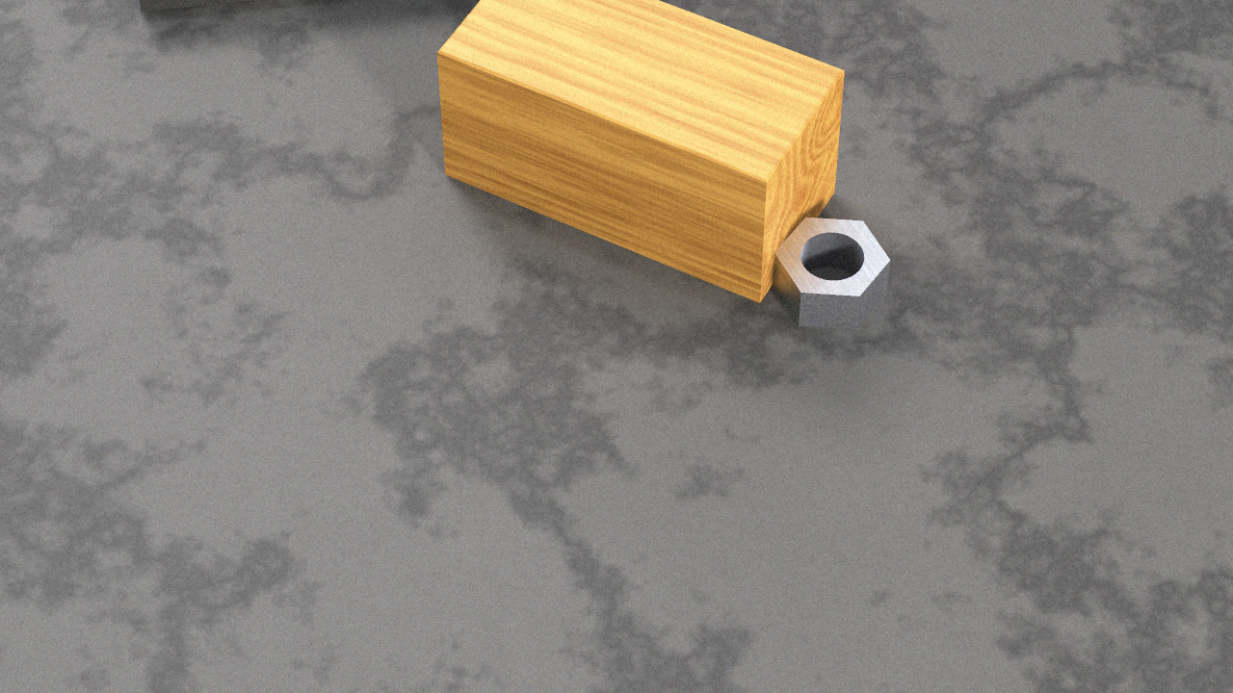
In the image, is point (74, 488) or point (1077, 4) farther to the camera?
point (1077, 4)

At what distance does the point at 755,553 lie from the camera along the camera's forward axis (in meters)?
0.719

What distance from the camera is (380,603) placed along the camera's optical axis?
71.0cm

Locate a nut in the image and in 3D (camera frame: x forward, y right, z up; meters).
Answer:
(831, 251), at (0.772, 0.056, 0.025)

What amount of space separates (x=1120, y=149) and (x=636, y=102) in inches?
5.59

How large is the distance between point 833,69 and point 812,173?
0.028 m

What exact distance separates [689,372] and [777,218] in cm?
4.5

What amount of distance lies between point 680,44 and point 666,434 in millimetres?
101

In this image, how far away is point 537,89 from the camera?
0.753 metres

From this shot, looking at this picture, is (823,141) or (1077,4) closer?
(823,141)

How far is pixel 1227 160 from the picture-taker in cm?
80.1

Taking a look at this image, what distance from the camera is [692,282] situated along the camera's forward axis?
77.4cm

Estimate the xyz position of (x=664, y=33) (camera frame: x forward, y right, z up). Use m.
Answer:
(0.765, 0.012, 0.081)

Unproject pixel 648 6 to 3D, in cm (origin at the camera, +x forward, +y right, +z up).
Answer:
(77.1, 0.8, 8.8)

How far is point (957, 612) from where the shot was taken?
2.324 feet

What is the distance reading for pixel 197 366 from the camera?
29.78 inches

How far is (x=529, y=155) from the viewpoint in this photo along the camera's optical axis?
77.3 cm
